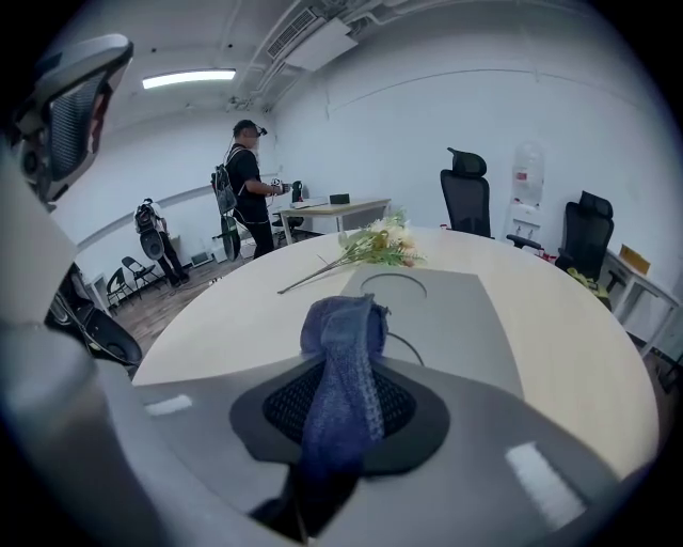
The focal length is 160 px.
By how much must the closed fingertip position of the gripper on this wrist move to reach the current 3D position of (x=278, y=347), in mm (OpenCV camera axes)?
(-75, 43, 81)

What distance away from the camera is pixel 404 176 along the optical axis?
65.24 inches

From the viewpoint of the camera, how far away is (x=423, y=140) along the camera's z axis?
1.32 metres

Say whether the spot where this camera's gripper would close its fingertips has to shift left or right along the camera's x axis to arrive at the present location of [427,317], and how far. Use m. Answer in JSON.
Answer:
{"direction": "right", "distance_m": 0.093}

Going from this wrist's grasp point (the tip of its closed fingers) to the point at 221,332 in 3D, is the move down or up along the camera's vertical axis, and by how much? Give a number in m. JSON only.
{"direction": "down", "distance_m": 0.044}

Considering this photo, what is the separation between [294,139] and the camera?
256.6cm

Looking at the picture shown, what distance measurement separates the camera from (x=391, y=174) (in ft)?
5.76

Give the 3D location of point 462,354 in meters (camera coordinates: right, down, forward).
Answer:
(0.100, 0.068, 0.107)

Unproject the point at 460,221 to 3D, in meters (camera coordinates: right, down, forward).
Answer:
(0.685, -0.295, 0.785)

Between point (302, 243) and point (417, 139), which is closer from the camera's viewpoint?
point (302, 243)

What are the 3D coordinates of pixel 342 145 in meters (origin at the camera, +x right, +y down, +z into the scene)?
(-0.003, -1.866, 2.006)

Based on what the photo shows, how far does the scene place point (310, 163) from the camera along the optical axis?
2574 millimetres

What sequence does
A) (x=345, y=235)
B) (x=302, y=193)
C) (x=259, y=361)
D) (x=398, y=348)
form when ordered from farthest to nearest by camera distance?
(x=302, y=193) > (x=345, y=235) > (x=259, y=361) > (x=398, y=348)

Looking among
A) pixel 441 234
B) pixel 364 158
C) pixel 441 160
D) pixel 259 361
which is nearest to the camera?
pixel 259 361

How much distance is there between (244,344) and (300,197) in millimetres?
3237

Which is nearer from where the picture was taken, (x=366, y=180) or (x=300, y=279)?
(x=300, y=279)

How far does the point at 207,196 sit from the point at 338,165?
8.666 feet

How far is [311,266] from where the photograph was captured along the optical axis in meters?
0.40

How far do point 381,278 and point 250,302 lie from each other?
0.24 meters

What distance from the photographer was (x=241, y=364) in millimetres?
164

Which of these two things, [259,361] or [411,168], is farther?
[411,168]

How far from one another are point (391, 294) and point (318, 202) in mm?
1831

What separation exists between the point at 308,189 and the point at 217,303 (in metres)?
3.11

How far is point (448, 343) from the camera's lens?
11.9cm

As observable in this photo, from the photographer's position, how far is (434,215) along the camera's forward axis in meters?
1.62

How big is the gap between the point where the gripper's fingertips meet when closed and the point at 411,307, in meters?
0.10

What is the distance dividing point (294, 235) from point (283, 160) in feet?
5.67
